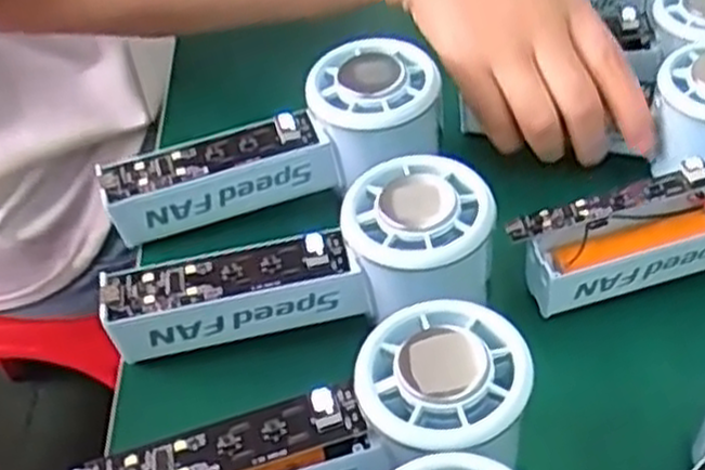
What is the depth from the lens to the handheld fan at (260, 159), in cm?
37.0
